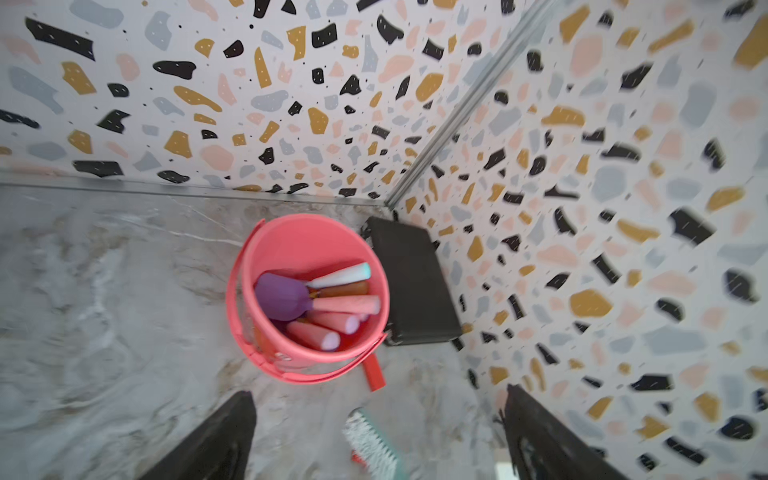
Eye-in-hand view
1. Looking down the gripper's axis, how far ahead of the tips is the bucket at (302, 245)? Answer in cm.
about 34.2 cm
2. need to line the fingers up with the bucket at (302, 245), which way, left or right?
left
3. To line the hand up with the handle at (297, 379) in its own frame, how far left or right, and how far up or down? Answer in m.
left by 0.112 m, then down by 0.227 m
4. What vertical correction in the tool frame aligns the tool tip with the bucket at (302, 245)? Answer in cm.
down by 10.9 cm
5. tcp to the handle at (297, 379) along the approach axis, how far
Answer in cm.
about 19.4 cm
